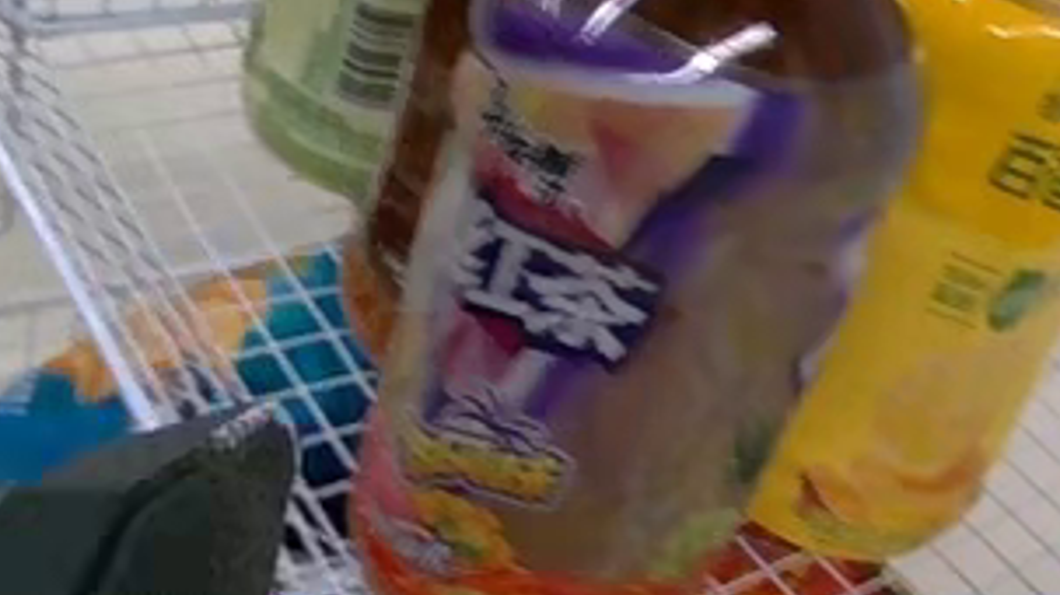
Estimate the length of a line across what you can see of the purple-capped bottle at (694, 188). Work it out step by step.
Actual size ≈ 5.4 cm
Edges: (460, 130), (861, 230)
Apparent size = √((861 - 460)² + (230 - 130)²) = 413 px
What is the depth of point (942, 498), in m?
0.246
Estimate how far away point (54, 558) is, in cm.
7.1
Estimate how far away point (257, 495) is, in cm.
9.5
